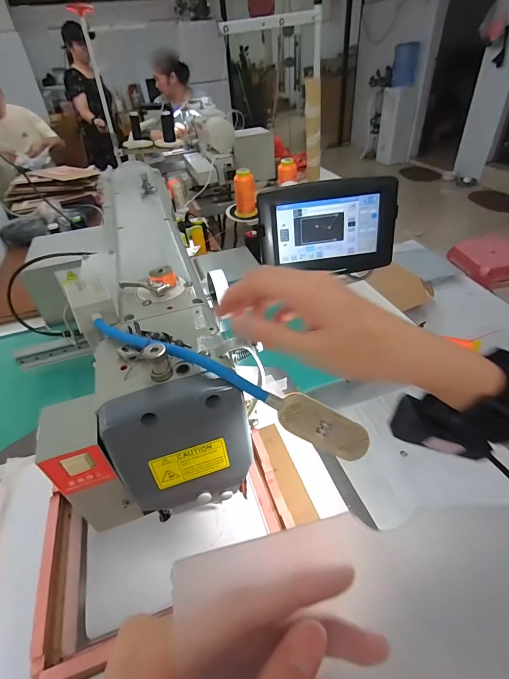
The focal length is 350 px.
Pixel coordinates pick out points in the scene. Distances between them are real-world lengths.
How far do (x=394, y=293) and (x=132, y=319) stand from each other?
1023mm

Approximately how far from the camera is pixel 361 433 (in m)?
0.275

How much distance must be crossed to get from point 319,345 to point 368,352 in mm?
31

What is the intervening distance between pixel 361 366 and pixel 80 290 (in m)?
0.280

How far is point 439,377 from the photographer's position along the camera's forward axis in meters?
0.230

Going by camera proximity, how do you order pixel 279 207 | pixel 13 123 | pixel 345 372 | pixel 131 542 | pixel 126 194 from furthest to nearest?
1. pixel 13 123
2. pixel 126 194
3. pixel 279 207
4. pixel 131 542
5. pixel 345 372

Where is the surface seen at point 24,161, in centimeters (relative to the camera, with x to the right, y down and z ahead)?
(-127.9, -98.8, 195.4)

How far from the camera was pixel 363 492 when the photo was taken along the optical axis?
17.91 inches

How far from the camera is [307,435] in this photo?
0.272 metres

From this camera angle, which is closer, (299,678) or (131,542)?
(299,678)

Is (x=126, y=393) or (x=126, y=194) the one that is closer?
(x=126, y=393)

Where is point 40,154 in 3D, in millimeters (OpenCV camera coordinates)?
(-1271, -1093, 2084)

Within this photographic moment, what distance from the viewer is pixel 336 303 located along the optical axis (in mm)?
219

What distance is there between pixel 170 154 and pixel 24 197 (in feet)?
3.289

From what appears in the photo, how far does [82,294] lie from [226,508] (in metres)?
0.309

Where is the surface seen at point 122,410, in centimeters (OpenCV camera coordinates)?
(-9.9, 5.4, 26.5)

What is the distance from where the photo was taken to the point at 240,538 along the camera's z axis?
425 millimetres

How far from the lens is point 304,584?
0.140 meters

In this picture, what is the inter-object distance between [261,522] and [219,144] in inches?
65.19

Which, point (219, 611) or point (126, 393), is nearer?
point (219, 611)

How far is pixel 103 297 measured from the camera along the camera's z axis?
13.34 inches

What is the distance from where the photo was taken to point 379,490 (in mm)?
454

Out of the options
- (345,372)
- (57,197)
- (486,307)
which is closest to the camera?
(345,372)
